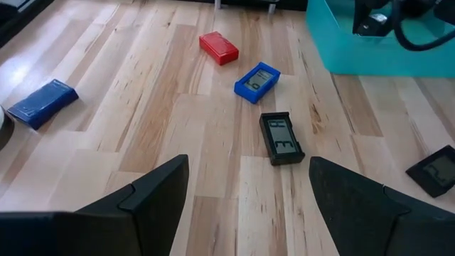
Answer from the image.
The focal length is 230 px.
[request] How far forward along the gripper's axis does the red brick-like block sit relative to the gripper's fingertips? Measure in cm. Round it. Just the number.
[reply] 27
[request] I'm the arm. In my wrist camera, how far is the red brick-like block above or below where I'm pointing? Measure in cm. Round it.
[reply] 5 up
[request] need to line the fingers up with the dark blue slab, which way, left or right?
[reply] left
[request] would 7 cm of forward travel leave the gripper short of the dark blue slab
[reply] yes
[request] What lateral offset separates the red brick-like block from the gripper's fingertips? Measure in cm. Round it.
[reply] 3 to the left
